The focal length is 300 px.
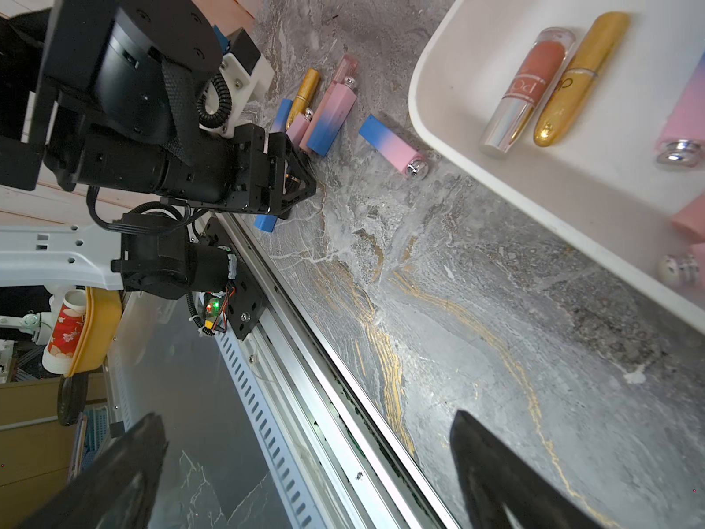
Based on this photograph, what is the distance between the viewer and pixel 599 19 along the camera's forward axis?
0.202 m

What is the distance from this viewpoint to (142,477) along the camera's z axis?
0.075 m

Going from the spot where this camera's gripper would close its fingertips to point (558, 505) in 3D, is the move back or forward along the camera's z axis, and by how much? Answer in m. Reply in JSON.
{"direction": "back", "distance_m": 0.028}

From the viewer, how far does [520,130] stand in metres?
0.221

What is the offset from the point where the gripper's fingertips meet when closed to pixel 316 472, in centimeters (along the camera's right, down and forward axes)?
(-2.5, 14.3, 19.8)

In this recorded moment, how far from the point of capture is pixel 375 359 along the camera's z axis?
0.277m

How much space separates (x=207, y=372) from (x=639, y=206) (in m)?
0.483

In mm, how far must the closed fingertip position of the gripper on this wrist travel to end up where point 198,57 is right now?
168

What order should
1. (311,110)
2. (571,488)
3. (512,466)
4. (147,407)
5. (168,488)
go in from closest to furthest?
(512,466) < (571,488) < (311,110) < (168,488) < (147,407)

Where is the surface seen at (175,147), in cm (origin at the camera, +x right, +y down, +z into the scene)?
(-11.3, -7.0, 17.4)

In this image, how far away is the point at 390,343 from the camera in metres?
0.270

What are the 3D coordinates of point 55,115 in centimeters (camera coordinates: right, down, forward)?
(-15.9, -7.5, 13.7)

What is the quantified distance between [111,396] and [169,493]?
1.151 feet

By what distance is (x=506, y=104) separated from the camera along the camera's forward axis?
219mm

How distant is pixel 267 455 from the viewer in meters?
0.333

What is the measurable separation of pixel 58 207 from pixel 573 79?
74.2 cm

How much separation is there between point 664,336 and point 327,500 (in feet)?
0.905

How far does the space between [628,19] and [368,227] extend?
20.4 centimetres

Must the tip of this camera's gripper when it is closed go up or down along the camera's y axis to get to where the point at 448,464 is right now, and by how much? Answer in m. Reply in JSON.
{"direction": "down", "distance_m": 0.088}

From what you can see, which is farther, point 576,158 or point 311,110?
point 311,110

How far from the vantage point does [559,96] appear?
20.6 cm

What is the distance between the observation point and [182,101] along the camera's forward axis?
5.83 inches

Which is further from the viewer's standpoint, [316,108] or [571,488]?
[316,108]

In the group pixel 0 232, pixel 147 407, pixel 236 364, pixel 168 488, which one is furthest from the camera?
pixel 147 407

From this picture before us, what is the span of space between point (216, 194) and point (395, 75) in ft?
0.694

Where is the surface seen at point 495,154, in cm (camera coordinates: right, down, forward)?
(10.1, -7.5, 23.2)

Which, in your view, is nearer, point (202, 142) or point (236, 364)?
point (202, 142)
